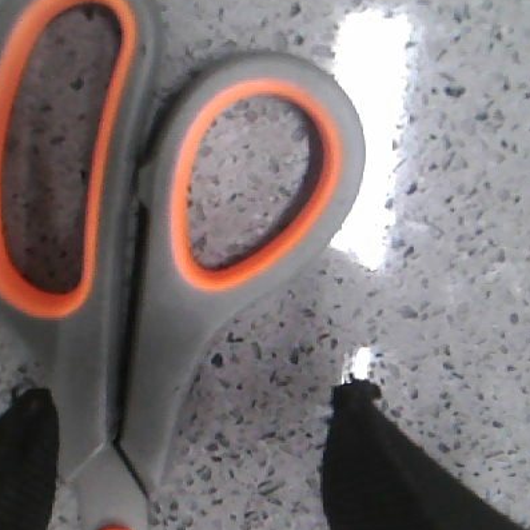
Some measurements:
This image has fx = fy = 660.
Q: If the photo were rotated 180 degrees, which side would the scissors at <120, 371> end up on, right or left?
A: right
Q: Pushing it away from the image centre, which direction does the scissors at <120, 371> go: left or right?
A: left
